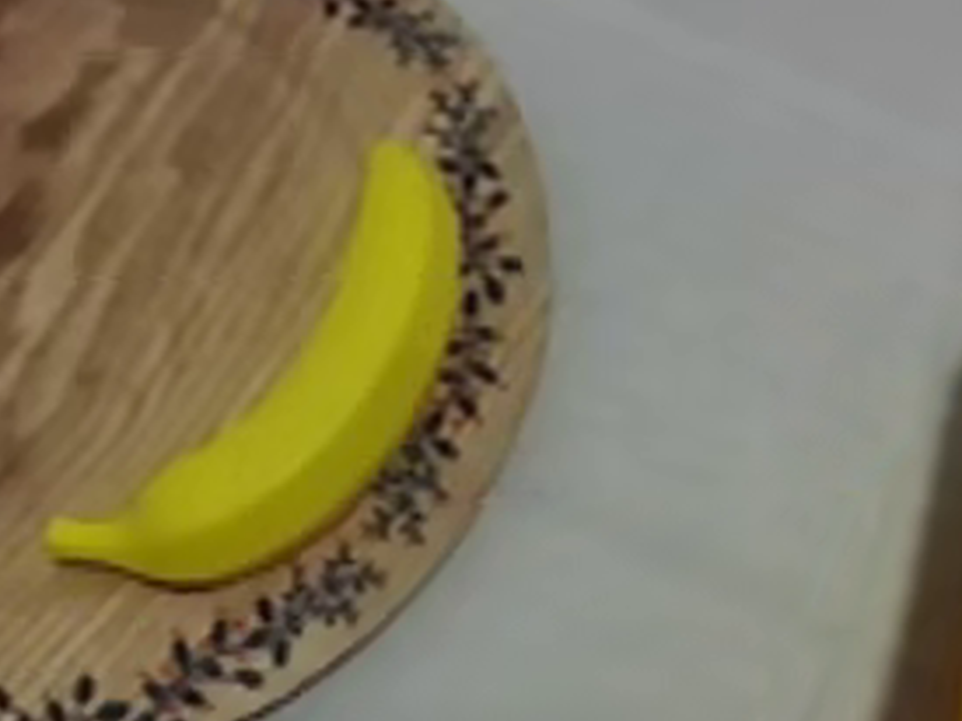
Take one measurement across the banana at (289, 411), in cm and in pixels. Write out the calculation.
Actual size ≈ 12.5 cm
Edge pixels: (144, 580), (457, 217)
Size in the image = √((457 - 144)² + (580 - 217)²) = 479 px
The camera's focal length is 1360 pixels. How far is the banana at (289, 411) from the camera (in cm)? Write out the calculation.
Depth = focal length × actual size / size in the image = 1360 × 12.5 / 479 = 35.5 cm
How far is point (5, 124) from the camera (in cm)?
40.5
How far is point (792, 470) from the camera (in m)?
0.375
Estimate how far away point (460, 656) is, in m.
0.355
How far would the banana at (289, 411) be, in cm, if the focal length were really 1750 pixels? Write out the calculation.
Depth = focal length × actual size / size in the image = 1750 × 12.5 / 479 = 45.7 cm
